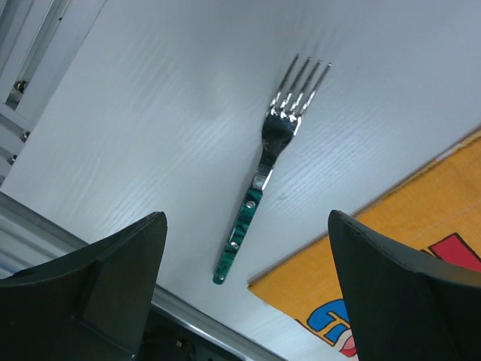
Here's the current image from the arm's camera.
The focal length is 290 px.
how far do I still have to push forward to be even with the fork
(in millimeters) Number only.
80
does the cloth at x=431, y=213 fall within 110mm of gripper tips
No
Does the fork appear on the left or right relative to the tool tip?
right
